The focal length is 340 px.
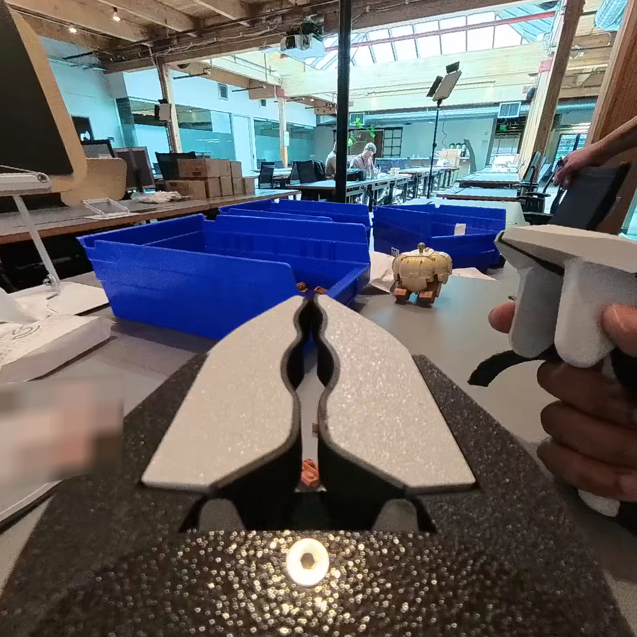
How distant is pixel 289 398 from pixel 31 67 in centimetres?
65.4

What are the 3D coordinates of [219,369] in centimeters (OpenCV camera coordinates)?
(-2.6, 1.3, 8.8)

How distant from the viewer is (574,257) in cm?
15.8

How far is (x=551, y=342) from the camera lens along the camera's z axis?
194mm

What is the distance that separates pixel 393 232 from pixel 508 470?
899mm

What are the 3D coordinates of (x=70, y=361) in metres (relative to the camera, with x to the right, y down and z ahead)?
(-0.250, 0.043, 0.341)

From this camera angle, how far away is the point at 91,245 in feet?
1.336

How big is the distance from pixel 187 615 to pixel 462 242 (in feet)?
2.796

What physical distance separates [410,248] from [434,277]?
395mm

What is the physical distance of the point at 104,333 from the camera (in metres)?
0.370

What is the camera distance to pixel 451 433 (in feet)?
0.238

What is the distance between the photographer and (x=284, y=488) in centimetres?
7.4

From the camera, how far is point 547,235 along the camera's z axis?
162 millimetres

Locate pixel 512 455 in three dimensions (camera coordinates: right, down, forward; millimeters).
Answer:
(39, 27, 69)

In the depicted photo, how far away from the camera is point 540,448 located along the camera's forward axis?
7.89 inches

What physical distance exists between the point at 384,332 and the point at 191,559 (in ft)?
0.245

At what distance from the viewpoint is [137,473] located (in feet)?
0.207

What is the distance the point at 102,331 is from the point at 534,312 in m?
0.393
